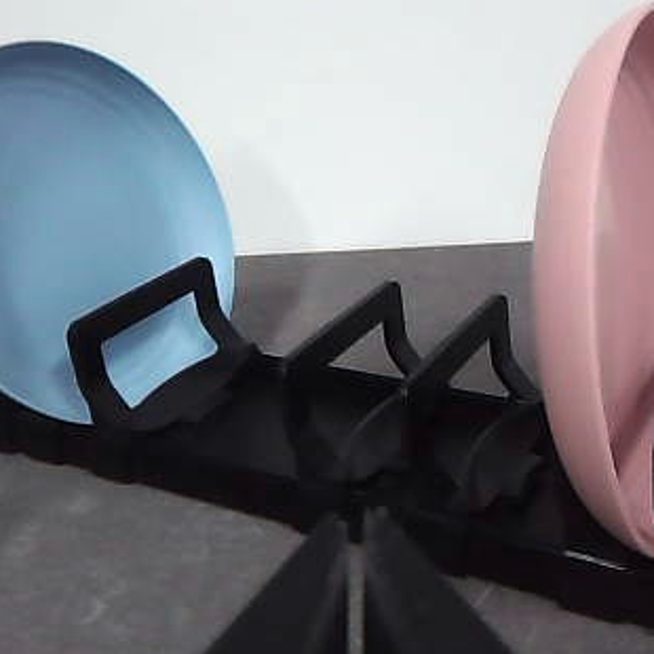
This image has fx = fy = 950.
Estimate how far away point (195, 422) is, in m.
0.49
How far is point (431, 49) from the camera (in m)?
0.70
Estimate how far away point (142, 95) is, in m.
0.54
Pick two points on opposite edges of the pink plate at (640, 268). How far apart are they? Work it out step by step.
True size ≈ 17.4 cm
Edges: (629, 13), (629, 543)
Size in the image = 543 - 13 = 530 px
